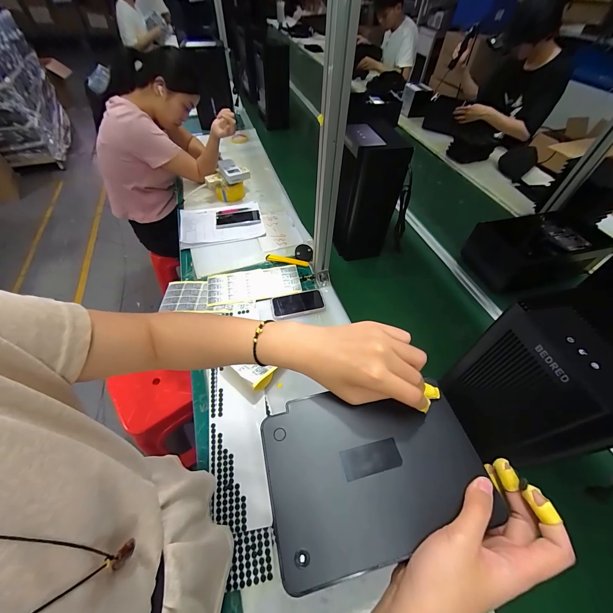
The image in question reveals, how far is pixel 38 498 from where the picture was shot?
182 millimetres

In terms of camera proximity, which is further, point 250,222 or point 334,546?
point 250,222

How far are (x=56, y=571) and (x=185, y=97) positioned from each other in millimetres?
1312

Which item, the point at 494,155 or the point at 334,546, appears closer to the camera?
the point at 334,546

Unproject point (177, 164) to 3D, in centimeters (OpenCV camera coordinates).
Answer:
(-49.1, -54.1, 106.3)

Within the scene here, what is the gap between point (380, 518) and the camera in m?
0.23

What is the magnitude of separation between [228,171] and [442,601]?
1.17 meters

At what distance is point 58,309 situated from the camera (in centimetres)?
24.4

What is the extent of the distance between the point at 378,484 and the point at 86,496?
232mm

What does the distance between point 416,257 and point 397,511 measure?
780 millimetres

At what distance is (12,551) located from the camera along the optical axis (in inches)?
6.42

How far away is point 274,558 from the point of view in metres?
0.48

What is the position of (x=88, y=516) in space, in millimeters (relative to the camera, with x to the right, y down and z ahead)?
(-162, 156, 207)

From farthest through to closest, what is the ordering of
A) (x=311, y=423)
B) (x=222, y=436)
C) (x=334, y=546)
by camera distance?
(x=222, y=436), (x=311, y=423), (x=334, y=546)

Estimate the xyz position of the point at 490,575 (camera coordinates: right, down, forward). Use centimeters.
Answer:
(12.8, 18.6, 19.3)

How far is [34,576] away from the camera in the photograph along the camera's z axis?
168 millimetres

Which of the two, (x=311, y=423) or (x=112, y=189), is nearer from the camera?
(x=311, y=423)

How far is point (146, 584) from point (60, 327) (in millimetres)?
255

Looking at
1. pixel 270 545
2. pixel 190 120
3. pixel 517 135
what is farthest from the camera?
pixel 190 120

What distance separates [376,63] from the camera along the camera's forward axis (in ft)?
6.80

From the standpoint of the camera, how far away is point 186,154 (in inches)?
42.82

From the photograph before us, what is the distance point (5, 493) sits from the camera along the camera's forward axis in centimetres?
16.9

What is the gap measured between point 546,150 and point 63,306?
198.2 cm
